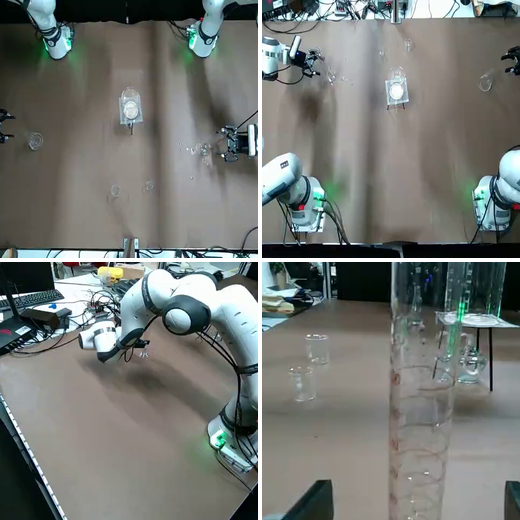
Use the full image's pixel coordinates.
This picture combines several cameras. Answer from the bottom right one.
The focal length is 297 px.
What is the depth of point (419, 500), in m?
0.161
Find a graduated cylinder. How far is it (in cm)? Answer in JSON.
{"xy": [422, 393], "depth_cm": 14.0}
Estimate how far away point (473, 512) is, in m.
0.295
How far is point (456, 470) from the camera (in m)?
0.355
